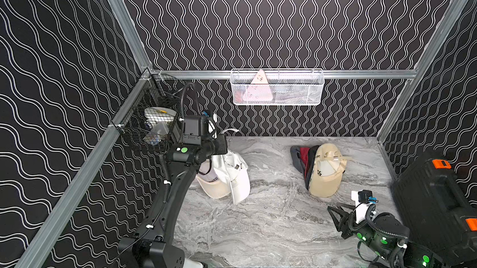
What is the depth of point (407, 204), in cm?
88.4
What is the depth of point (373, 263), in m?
0.696
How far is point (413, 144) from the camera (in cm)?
98.3
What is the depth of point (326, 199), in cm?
98.6
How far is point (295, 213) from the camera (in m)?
0.942
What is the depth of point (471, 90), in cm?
68.3
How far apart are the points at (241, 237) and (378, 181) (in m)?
0.710
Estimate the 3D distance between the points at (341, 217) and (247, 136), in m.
0.798
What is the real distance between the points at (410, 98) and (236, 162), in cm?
88.5
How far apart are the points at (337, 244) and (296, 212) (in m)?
0.208
